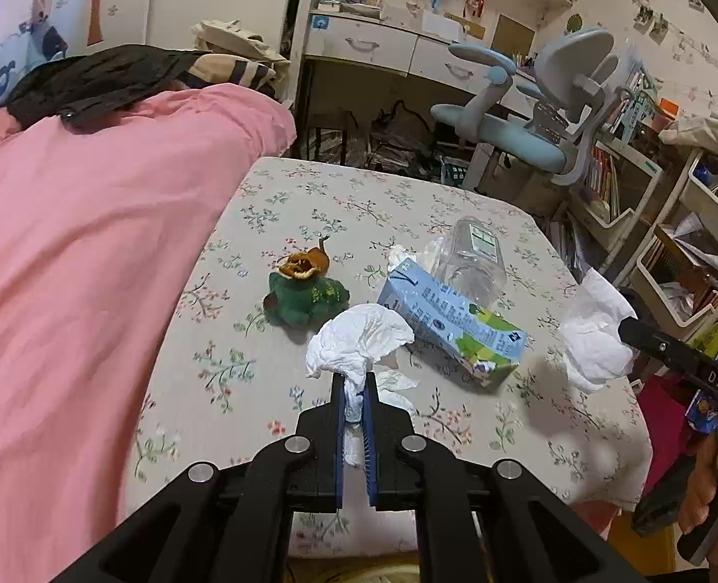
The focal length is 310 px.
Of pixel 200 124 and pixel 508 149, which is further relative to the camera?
pixel 508 149

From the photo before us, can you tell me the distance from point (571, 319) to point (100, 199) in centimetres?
40.4

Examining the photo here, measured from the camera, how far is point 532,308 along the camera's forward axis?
328mm

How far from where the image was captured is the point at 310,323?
24.4 cm

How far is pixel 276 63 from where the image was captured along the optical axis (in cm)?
81.0

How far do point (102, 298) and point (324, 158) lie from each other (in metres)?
1.424

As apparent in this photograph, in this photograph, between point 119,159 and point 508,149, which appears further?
point 508,149

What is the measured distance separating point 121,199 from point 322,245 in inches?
8.24

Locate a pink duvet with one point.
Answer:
(72, 239)

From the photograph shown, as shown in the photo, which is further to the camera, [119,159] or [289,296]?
[119,159]

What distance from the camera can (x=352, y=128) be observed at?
147.2 cm

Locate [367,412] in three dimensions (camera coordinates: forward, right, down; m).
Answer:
(0.093, 0.003, 0.038)

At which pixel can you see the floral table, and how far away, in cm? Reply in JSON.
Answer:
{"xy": [299, 198], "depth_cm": 38.2}

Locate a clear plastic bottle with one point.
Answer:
[472, 259]

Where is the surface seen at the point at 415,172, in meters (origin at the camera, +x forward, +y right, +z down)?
(1.542, 0.301, -0.631)

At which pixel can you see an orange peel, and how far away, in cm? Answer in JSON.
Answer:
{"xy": [303, 264], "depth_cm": 24.0}

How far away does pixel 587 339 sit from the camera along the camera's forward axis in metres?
0.167

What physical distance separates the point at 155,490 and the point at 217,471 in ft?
0.394

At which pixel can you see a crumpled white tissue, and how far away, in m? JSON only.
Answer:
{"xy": [358, 338], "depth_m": 0.142}

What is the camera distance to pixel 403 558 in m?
0.140

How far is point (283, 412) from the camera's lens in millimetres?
185

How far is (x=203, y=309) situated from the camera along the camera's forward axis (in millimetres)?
225

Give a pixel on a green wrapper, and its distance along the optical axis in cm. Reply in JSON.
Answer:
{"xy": [307, 299], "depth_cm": 22.8}
